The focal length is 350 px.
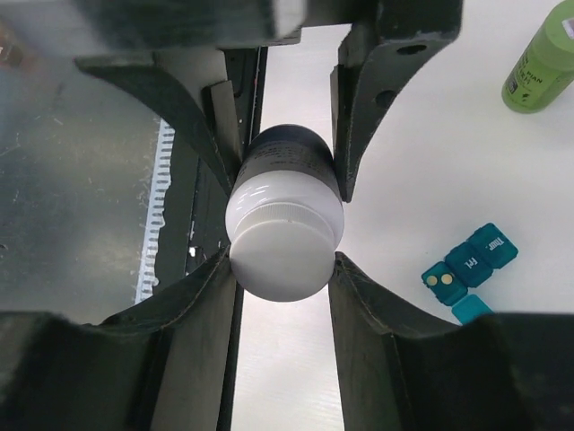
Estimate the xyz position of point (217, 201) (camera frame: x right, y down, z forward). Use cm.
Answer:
(-8.9, -1.7, 44.0)

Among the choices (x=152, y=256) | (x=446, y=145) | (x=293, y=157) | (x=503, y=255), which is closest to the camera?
(x=293, y=157)

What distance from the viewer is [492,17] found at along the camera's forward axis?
1.280 ft

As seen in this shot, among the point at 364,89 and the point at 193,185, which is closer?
the point at 364,89

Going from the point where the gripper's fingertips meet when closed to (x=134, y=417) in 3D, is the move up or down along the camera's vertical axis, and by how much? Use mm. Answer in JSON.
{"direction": "down", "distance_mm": 18}

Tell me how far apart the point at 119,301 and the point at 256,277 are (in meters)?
0.390

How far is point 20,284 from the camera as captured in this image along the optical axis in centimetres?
49.7

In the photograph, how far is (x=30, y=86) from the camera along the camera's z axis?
55.9cm

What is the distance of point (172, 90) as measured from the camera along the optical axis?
111mm

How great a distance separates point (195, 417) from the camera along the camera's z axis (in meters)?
0.088

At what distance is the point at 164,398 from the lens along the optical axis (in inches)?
2.65

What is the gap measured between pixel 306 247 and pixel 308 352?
11.58 inches

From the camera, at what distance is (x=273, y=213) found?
0.400 ft

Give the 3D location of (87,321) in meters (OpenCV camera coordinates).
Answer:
(-0.265, 0.139, 0.458)

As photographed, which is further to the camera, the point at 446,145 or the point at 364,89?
the point at 446,145

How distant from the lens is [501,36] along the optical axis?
38.4 centimetres

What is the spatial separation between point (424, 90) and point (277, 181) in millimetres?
332

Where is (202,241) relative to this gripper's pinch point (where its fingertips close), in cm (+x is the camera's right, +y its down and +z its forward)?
(-10.4, 1.4, 28.6)

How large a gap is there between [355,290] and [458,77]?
381 mm

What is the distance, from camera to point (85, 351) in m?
0.046

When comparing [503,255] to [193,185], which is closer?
[503,255]

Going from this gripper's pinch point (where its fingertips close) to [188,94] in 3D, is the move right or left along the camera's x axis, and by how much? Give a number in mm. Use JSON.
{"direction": "left", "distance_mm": 30}

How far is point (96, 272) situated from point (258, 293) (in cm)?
41.5

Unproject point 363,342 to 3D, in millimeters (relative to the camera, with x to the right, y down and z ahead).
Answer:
(17, 29, 81)

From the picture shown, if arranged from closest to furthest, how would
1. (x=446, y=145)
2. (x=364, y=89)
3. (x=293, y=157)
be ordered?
(x=364, y=89)
(x=293, y=157)
(x=446, y=145)

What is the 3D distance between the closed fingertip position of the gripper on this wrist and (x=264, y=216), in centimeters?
3.3

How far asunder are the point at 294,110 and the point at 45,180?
38.7 cm
